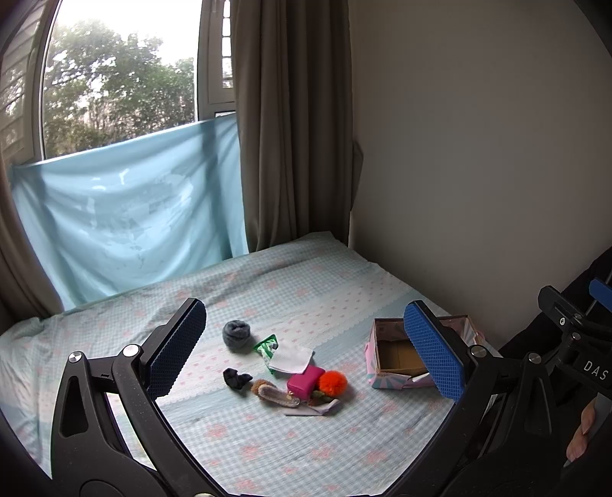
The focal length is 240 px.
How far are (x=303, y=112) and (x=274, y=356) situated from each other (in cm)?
97.3

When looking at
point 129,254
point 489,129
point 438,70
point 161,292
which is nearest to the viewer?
point 489,129

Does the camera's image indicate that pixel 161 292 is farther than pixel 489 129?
Yes

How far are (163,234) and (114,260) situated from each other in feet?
1.038

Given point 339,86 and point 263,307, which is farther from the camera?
point 339,86

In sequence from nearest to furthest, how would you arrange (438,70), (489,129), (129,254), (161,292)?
(489,129) → (438,70) → (161,292) → (129,254)

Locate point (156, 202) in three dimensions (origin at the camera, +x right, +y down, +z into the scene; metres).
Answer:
(-0.699, -0.160, 0.932)

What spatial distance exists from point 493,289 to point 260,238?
3.252ft

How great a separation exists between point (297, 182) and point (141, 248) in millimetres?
850

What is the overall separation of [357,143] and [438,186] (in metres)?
0.498

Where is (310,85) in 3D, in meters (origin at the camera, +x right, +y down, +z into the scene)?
(0.021, -0.724, 0.963)

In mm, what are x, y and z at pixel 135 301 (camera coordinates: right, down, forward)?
(-701, 266, 754)

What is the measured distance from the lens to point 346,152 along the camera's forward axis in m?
1.120

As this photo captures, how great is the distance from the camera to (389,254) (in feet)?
3.480

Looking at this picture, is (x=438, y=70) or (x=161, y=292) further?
(x=161, y=292)

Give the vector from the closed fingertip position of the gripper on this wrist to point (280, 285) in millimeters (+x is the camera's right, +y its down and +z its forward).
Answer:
(-105, 160, 796)

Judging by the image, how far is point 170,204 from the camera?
97.4cm

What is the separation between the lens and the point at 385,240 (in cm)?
107.2

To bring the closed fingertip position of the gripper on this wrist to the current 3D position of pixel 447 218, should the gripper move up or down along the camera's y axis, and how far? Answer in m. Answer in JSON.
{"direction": "up", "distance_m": 0.104}

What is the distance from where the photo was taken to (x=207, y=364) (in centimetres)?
60.1

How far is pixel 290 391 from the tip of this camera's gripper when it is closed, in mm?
536

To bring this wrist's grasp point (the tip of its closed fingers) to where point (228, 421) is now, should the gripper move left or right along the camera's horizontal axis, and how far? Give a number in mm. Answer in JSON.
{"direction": "left", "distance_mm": 202}

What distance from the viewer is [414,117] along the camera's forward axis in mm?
777

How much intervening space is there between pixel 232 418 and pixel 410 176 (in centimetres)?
103.7

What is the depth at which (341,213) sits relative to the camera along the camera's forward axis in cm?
124.1

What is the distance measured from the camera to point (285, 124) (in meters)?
0.917

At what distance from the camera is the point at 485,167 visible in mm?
581
